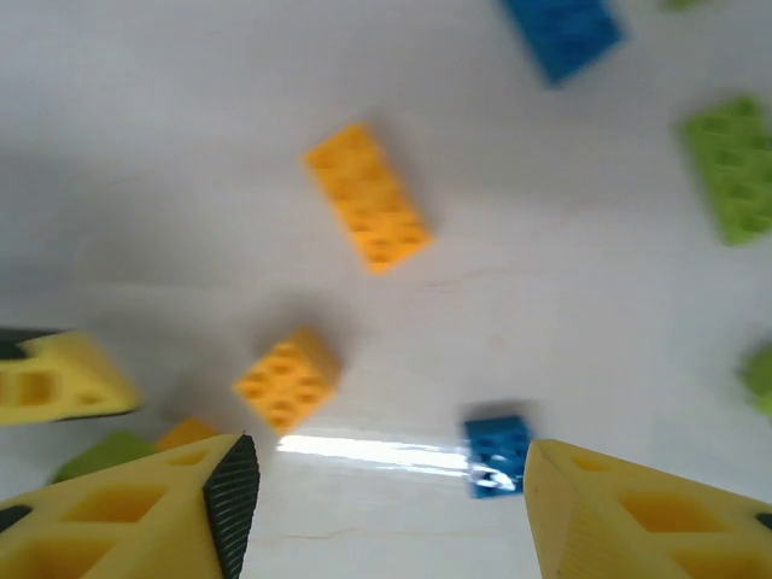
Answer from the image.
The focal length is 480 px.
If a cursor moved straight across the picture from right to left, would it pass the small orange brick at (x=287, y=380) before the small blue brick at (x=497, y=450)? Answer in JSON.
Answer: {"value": "no"}
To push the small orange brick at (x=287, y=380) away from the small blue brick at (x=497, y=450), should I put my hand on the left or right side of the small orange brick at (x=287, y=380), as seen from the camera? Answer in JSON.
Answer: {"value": "right"}
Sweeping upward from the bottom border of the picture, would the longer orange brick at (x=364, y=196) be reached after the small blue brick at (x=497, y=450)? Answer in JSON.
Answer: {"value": "yes"}
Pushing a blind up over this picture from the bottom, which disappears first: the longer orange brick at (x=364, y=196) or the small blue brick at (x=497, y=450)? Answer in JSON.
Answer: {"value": "the small blue brick"}
